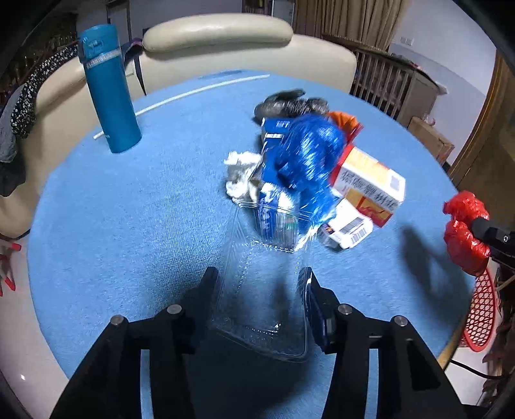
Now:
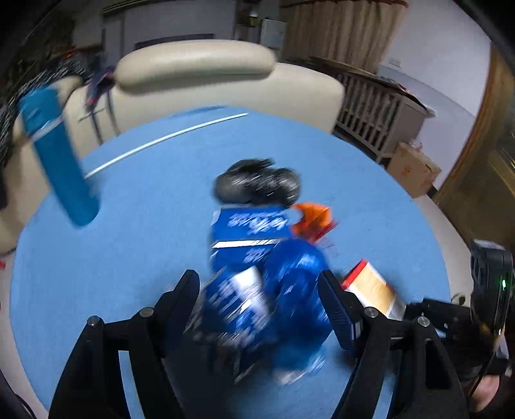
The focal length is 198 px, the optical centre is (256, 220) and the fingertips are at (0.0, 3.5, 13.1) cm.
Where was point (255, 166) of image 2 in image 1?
[290, 94]
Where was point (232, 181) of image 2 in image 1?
[271, 105]
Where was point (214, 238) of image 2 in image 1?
[265, 133]
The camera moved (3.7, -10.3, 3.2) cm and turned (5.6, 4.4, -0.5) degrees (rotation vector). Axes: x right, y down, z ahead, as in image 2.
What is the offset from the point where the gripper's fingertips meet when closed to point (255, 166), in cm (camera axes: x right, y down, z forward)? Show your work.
Same point in image 1: (290, 94)
Lens distortion: too large to triangulate
Estimated depth ~ 27.0 cm
Right of the camera ~ -0.2 cm
Down from the camera ~ -7.6 cm
Offset = (right, down, depth) - fingertips = (-0.2, -7.6, 27.0) - (0.0, 3.5, 13.1) = (-0.2, -11.1, 13.9) cm
Between the fingers? no
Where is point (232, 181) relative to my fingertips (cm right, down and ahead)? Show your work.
Same point in image 1: (271, 105)
Lens distortion: too large to triangulate
Estimated depth ~ 26.6 cm
Right of the camera ~ -3.3 cm
Down from the camera ~ -5.4 cm
Offset = (right, down, depth) - fingertips = (-3.3, -5.4, 26.6) - (0.0, 3.5, 13.1) = (-3.3, -8.9, 13.5) cm
Between the fingers? no
